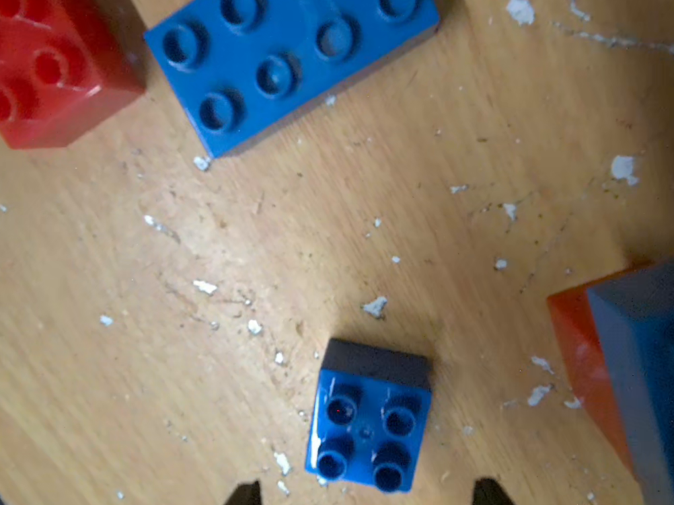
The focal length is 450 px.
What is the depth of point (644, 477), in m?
0.10
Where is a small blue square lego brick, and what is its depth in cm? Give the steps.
Location: (375, 394)
Edges: (315, 406), (424, 428)
Size in the image = √((424 - 315)² + (428 - 406)²) = 111 px
True size ≈ 3.1 cm
Distance = focal length · true size / size in the image = 450 · 3.1 / 111 = 12.6 cm
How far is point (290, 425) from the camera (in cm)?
15.0
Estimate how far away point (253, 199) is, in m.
0.13
